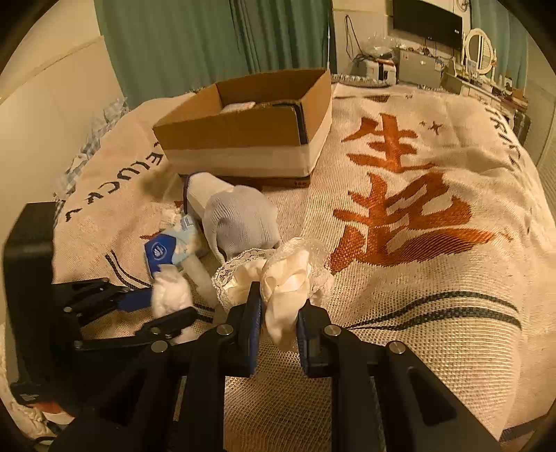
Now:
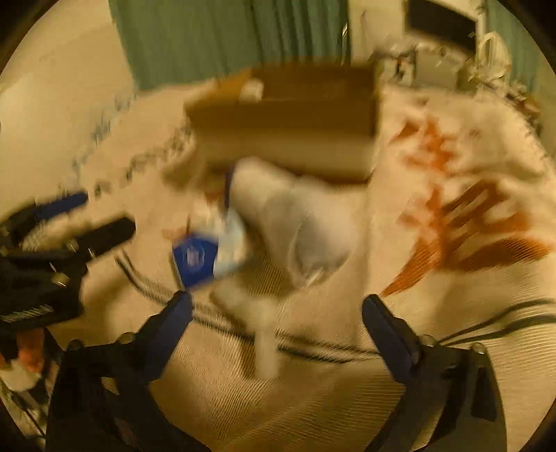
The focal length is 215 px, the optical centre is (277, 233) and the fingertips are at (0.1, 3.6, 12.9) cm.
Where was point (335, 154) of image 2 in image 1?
[273, 158]
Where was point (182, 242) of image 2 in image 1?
[151, 240]
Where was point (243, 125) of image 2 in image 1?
[197, 141]
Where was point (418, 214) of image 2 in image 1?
[355, 209]
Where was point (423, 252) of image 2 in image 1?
[350, 246]
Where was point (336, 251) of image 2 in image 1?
[252, 243]
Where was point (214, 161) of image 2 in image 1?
[182, 172]
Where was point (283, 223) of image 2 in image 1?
[210, 221]
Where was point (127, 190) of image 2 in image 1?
[114, 198]
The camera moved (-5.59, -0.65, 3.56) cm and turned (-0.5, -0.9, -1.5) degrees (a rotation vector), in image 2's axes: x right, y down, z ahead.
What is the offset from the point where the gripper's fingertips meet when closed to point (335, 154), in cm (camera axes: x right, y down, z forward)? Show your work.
Same point in image 1: (273, 158)
Lens distortion: too large to triangulate
Estimated depth ≈ 19.1 cm
Right of the camera ≈ 5.5 cm
Down from the camera ≈ -7.6 cm
From the fingertips = (right, down, depth) − fingertips = (5.5, -7.6, 19.1) − (0.1, 3.6, 12.9) = (5.4, -11.2, 6.2) cm
Between the fingers? no
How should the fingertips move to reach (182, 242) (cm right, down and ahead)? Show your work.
Same point in image 1: (151, 240)
Lens distortion: too large to triangulate
Estimated depth ≈ 19.2 cm
Right of the camera ≈ -9.1 cm
Down from the camera ≈ 0.9 cm
From the fingertips = (right, down, depth) − fingertips = (-9.1, 0.9, 19.2) − (0.1, 3.6, 12.9) = (-9.2, -2.7, 6.3) cm
Between the fingers? no
